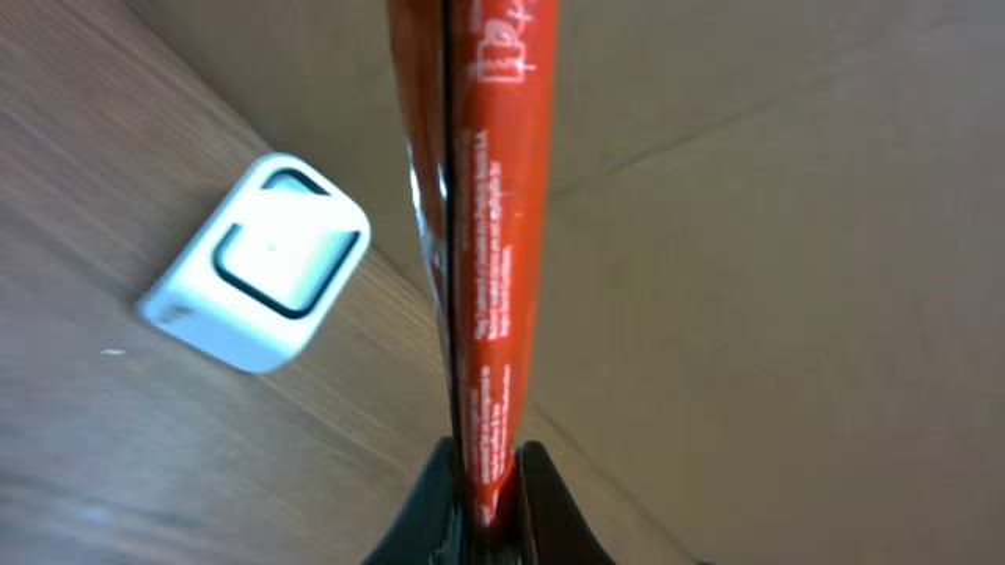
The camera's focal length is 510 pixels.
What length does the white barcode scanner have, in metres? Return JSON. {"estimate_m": 0.135}
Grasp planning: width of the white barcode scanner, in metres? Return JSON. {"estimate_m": 0.086}
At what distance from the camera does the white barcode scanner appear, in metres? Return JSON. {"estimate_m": 0.298}
